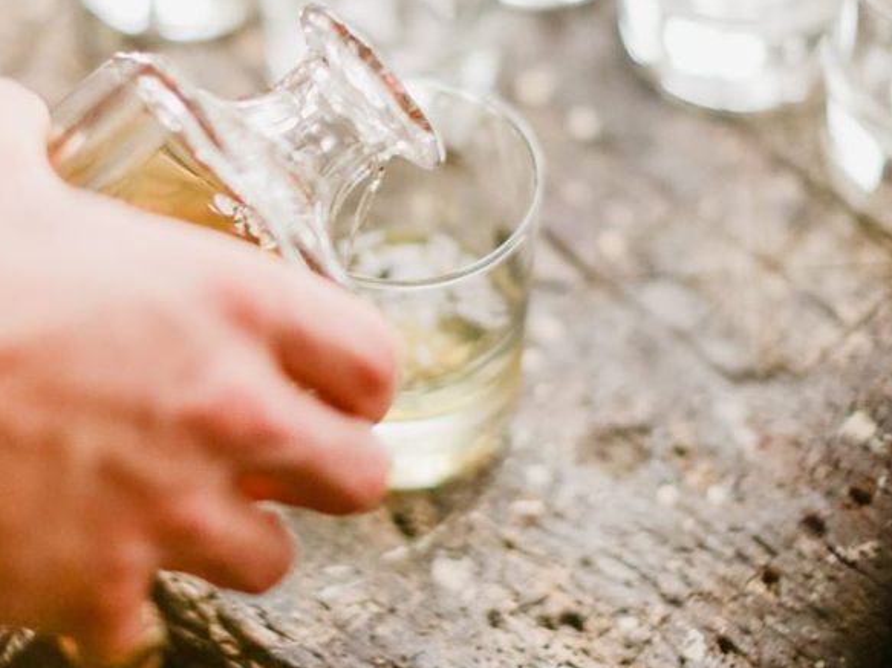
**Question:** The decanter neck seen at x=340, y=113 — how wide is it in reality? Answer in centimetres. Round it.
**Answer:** 4 cm wide.

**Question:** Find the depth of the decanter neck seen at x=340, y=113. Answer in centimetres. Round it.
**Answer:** Roughly 57 cm from the viewpoint.

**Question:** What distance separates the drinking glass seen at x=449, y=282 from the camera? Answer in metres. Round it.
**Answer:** Approximately 0.59 m.

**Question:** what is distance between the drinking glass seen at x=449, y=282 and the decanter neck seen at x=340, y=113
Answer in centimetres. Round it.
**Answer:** It comes to 6 cm.

